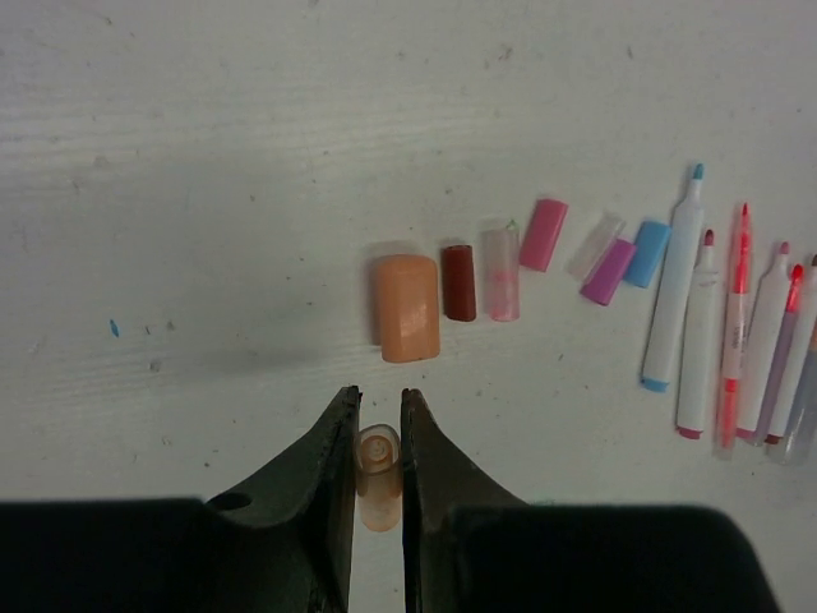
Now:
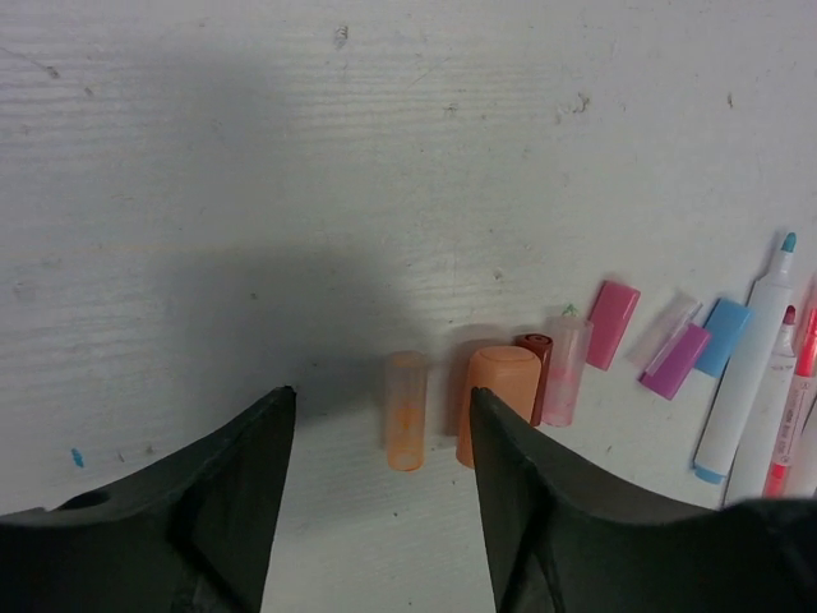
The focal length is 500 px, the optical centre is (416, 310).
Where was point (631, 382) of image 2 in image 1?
[575, 295]
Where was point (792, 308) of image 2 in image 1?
[710, 231]
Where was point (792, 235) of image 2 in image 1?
[700, 166]
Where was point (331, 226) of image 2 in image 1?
[311, 143]
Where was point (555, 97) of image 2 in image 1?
[483, 47]
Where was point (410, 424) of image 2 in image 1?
[381, 312]
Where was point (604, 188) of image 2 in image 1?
[531, 121]
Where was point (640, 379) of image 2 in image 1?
[581, 292]
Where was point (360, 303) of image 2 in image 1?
[336, 208]
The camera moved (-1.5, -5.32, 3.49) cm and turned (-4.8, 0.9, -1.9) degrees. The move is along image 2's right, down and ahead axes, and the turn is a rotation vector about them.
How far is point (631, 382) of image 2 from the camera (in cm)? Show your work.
In image 1: (575, 295)
Lens distortion: small
Without the rotation = (575, 295) rotated by (4.8, -0.9, 1.9) degrees = (568, 258)
Disparity in y = 258 − 382 = -124 px
Pixels from centre = 258 − 310 = -52 px
Depth = (focal length × move down − pixels from centre × move ahead) / disparity = (500 × (-5.32) − (-52) × 3.49) / (-124) = (-2660 − (-181.48)) / (-124) = -2478.52 / (-124) = 20.0 cm
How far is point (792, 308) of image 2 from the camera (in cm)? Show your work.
In image 1: (710, 231)
Lens distortion: small
Without the rotation = (710, 231) rotated by (4.8, -0.9, 1.9) degrees = (707, 198)
Disparity in y = 198 − 308 = -110 px
Pixels from centre = 198 − 310 = -112 px
Depth = (focal length × move down − pixels from centre × move ahead) / disparity = (500 × (-5.32) − (-112) × 3.49) / (-110) = (-2660 − (-390.88)) / (-110) = -2269.12 / (-110) = 20.6 cm
